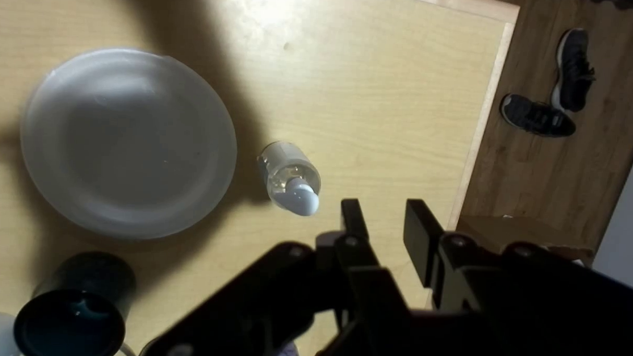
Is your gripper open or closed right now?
My gripper is open, with a gap between its fingers.
Which is closest to the camera between the surface at (285, 26) and the surface at (594, 203)?
the surface at (285, 26)
Looking at this photo, what's the depth of the pump bottle seen at (291, 173)?
39.2 centimetres
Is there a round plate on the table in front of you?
Yes, there is.
Please estimate how far the surface at (69, 114) lies from the pale plate seen at (128, 145).
6.4 centimetres
distance camera the pale plate seen at (128, 145)
43.4 centimetres
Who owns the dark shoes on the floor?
Can't tell from the photo.
